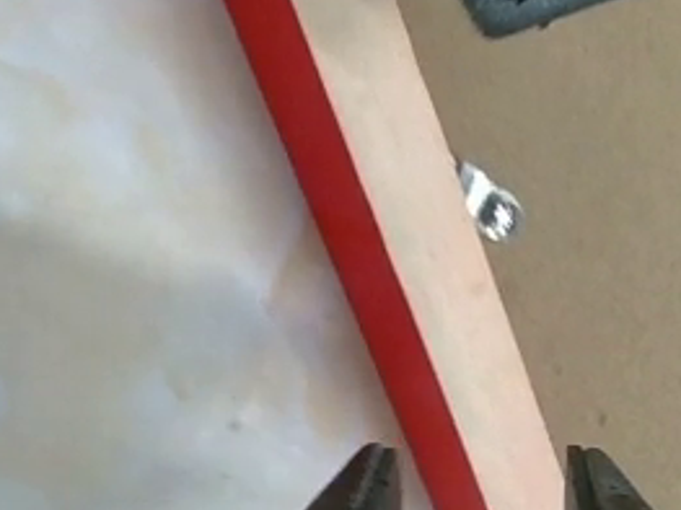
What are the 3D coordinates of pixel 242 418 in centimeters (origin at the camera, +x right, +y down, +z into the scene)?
(-1.5, 2.6, 18.1)

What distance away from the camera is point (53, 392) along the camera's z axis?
0.166 m

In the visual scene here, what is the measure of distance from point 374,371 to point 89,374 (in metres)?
0.048

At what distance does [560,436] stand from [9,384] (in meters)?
0.096

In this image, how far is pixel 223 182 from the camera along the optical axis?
174mm

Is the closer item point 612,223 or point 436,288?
point 436,288

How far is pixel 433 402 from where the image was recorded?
0.601 feet

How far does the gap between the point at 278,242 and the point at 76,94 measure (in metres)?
0.038

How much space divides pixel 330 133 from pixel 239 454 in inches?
2.12

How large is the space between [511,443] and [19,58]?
0.097 meters

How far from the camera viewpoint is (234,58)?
6.81 inches

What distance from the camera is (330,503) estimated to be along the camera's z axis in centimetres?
12.0

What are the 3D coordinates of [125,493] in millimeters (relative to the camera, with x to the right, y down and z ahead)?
(-32, 36, 173)

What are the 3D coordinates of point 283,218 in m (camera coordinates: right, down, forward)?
(-0.008, -0.005, 0.180)

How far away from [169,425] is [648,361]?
92 mm

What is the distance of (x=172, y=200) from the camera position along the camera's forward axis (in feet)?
0.560

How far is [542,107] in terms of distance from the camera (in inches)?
7.44

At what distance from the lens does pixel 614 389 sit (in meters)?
0.206

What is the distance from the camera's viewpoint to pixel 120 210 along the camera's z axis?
168 millimetres

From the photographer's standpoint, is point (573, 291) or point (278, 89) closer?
point (278, 89)
